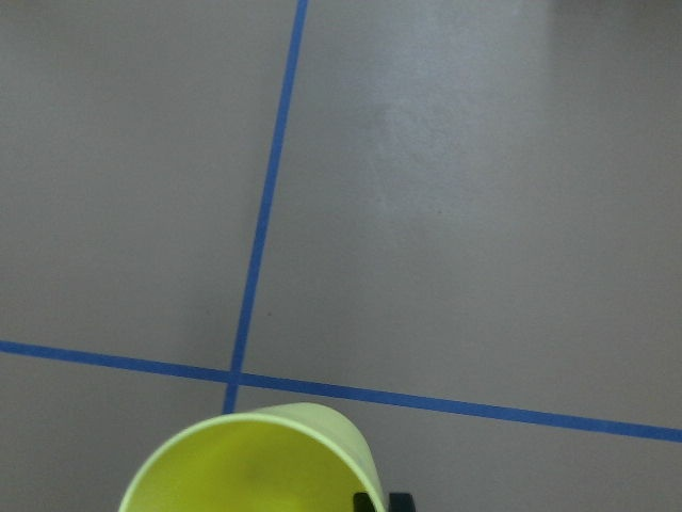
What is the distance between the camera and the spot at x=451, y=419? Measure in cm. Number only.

40.5

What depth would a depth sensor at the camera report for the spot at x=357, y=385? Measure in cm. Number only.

41.2

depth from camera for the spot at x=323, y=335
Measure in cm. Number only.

42.1

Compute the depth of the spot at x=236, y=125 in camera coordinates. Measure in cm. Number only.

45.8

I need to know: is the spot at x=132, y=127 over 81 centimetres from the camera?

No.

